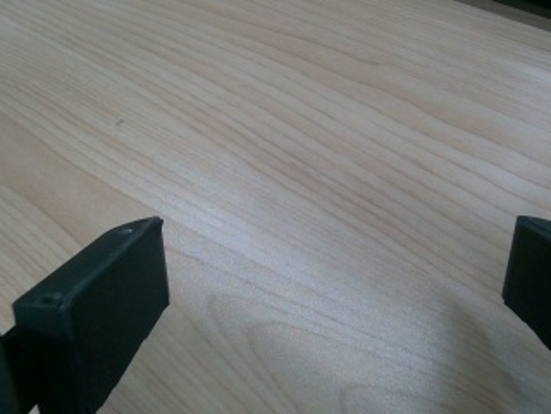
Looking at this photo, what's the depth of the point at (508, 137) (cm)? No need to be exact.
Estimated at 14 centimeters.
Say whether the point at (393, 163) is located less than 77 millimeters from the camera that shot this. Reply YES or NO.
NO
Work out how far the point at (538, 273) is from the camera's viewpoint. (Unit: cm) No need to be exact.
That's 7 centimeters.
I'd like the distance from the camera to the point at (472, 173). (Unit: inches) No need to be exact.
5 inches from the camera.
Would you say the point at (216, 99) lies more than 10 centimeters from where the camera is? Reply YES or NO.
YES
